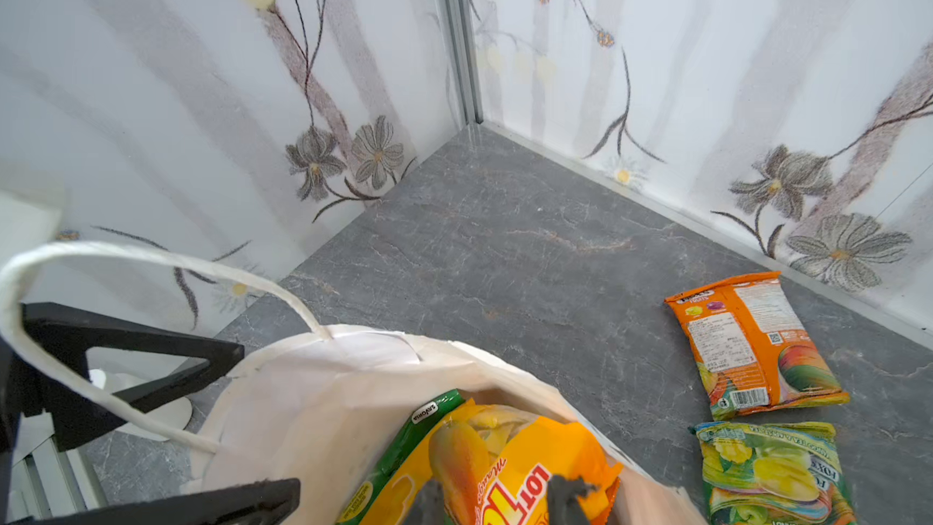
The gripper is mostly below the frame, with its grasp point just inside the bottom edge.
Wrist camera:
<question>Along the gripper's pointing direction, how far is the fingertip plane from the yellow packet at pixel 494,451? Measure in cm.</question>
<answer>9.7 cm</answer>
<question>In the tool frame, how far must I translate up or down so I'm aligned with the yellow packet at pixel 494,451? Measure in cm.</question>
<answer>9.4 cm down</answer>
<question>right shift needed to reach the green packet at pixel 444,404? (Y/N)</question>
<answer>N</answer>
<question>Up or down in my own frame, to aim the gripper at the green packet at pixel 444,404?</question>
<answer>Down</answer>
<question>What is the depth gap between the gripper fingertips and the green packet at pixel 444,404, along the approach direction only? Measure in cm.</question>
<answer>16.6 cm</answer>
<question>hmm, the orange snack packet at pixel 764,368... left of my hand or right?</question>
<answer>Right</answer>
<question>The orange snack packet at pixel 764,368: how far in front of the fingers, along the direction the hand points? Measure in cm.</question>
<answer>24.1 cm</answer>
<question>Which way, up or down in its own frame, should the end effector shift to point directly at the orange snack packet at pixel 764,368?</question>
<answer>Down</answer>
